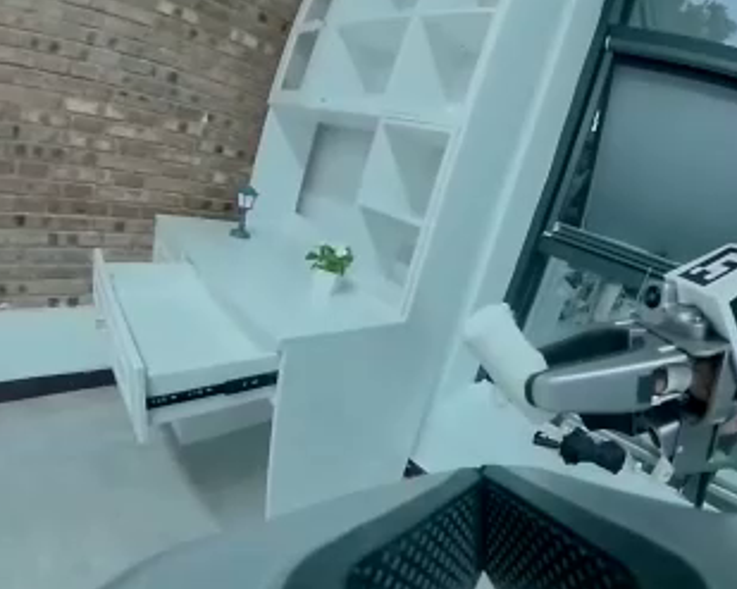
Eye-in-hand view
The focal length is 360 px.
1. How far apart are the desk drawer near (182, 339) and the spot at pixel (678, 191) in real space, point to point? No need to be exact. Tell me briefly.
Close to 1.70 metres.
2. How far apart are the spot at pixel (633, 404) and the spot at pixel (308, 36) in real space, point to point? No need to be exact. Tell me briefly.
Close to 1.65 metres.
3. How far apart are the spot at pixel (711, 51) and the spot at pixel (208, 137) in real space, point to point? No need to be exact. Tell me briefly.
Close to 2.01 metres.
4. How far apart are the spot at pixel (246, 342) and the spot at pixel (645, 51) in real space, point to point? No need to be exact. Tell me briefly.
Close to 1.63 metres.
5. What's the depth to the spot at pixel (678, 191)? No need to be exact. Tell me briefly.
Roughly 1.02 metres from the viewpoint.
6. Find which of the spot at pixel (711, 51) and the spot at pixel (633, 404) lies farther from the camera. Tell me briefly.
The spot at pixel (711, 51) is deeper.
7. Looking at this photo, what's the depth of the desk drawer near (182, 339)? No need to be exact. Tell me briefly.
Depth: 0.85 metres.
